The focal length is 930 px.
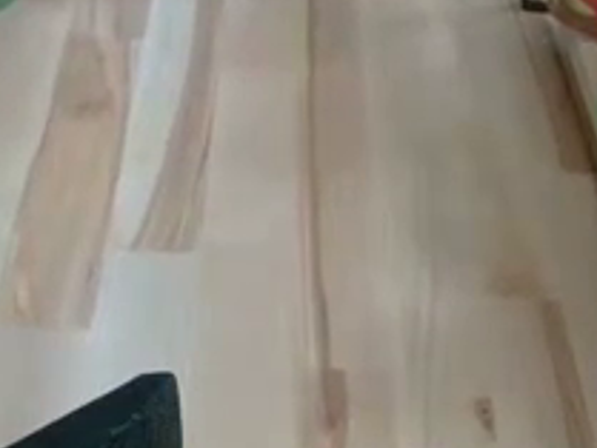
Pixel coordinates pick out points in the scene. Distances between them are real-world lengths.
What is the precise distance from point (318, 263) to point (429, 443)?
10.9cm

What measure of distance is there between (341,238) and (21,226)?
15.2 cm

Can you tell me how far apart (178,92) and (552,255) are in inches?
8.93

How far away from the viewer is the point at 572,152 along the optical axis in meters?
0.534

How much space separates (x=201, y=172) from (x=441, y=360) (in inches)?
6.40

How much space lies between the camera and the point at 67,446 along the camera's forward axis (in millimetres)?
86

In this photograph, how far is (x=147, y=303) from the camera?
42.8cm

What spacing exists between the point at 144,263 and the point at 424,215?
145 mm

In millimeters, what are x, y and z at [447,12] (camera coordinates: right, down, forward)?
(101, -142, 626)

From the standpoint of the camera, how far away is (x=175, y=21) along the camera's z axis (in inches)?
23.04

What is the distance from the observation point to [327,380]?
40.6 centimetres

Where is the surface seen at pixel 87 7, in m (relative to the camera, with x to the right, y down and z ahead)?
(-0.126, -0.131, 0.588)

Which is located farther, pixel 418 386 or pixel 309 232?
pixel 309 232

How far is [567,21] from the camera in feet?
1.786

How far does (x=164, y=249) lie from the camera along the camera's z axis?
0.452 metres

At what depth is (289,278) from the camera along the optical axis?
1.466 feet

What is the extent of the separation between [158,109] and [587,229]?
0.242 m

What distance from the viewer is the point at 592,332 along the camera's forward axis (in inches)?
17.23

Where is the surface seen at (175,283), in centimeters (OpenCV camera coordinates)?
(-5.5, 2.8, 43.8)
